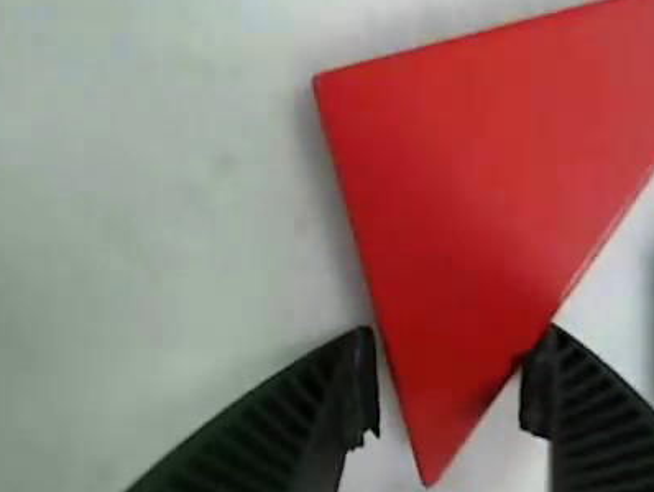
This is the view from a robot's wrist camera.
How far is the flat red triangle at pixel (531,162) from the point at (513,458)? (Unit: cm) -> Approximately 6 cm.
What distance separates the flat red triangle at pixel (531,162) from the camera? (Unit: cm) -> Approximately 11 cm.
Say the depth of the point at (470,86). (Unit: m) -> Approximately 0.11 m.
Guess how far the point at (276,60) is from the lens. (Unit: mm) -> Approximately 125 mm.
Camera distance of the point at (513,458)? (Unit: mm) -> Approximately 142 mm.
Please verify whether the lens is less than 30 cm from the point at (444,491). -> Yes.
